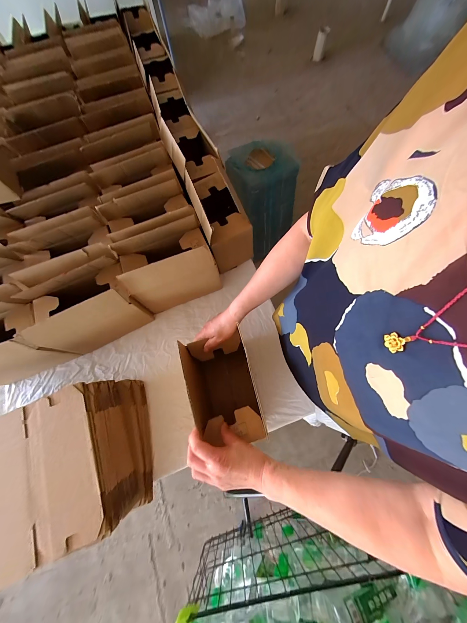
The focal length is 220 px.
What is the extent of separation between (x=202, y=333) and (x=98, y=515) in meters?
0.386

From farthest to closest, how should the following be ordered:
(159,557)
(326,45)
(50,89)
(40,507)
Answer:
(326,45) > (159,557) > (50,89) > (40,507)

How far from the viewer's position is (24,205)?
24.65 inches

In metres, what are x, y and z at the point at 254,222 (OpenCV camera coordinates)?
(0.121, -0.503, 1.212)

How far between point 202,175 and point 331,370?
0.654 m

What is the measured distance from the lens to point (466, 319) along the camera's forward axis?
0.480 ft

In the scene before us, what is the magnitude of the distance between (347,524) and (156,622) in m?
1.416

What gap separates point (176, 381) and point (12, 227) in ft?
2.147

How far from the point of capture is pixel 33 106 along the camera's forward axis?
2.533ft

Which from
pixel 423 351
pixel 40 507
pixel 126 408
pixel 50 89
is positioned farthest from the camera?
pixel 50 89

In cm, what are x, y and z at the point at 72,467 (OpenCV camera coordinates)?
(-32.2, 31.1, 46.5)

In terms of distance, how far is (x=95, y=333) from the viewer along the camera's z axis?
0.619 metres

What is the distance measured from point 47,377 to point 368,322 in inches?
33.79

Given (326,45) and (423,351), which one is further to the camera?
(326,45)

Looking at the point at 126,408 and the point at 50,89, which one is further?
the point at 50,89

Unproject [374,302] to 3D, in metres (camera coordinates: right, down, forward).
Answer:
(0.134, -0.009, 0.205)

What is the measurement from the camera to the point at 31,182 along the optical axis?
69.0 centimetres

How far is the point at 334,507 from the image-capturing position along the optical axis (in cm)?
29.5

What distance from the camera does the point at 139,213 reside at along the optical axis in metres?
0.653

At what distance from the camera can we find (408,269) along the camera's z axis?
6.88 inches

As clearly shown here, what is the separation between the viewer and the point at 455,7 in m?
1.366

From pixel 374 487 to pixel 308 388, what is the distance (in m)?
0.158
